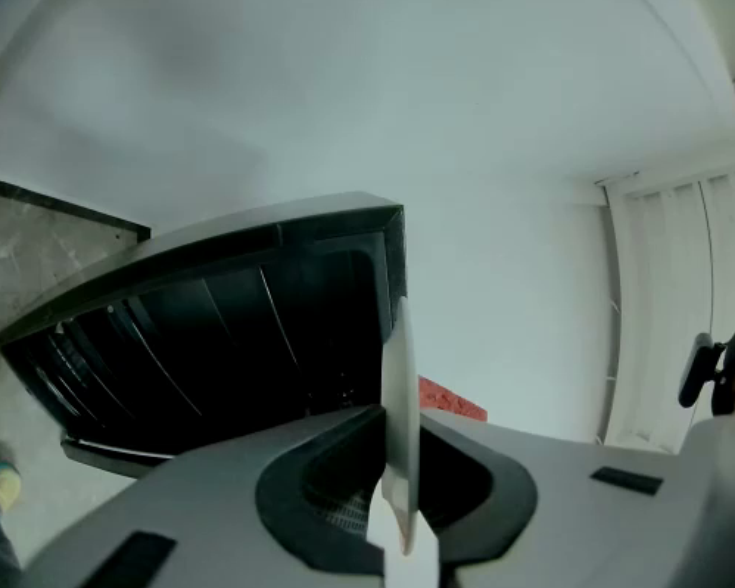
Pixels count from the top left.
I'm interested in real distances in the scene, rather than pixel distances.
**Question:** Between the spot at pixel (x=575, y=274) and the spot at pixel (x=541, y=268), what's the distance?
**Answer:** 335 mm

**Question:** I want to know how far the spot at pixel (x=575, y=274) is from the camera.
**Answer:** 1063 mm

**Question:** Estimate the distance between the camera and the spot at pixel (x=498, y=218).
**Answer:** 977 mm

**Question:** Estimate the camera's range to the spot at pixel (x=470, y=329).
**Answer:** 1019 mm

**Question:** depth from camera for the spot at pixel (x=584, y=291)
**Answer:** 1081 mm

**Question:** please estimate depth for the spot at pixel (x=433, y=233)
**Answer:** 956 mm

